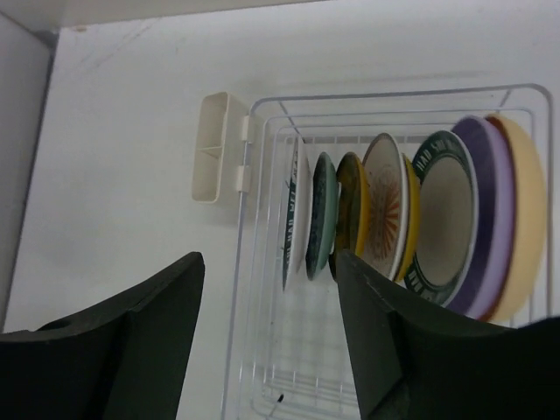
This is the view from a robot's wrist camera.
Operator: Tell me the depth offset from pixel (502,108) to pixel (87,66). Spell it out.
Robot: Ten inches
